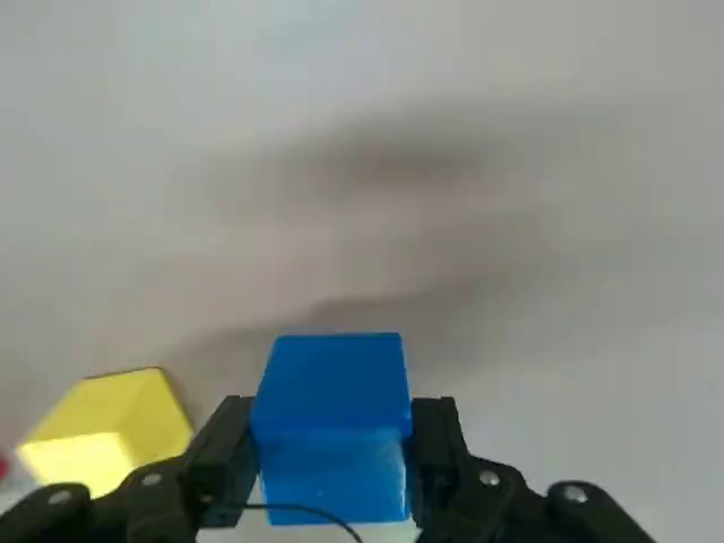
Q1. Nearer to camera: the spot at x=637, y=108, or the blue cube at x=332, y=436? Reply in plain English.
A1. Of the blue cube at x=332, y=436 and the spot at x=637, y=108, the one nearer the lens is the blue cube at x=332, y=436.

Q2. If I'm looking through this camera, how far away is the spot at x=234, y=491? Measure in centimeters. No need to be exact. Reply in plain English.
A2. Looking through the camera, the spot at x=234, y=491 is about 11 cm away.

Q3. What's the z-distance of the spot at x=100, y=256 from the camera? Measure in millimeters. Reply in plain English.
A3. Along the camera's viewing axis, the spot at x=100, y=256 is 210 mm out.

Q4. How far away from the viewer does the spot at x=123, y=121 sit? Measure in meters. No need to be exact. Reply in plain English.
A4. Along the camera's viewing axis, the spot at x=123, y=121 is 0.18 m out.

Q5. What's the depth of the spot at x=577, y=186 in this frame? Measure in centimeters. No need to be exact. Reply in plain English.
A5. Relative to the camera, the spot at x=577, y=186 sits at a depth of 19 cm.

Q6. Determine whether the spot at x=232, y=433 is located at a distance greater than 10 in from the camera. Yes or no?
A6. No.

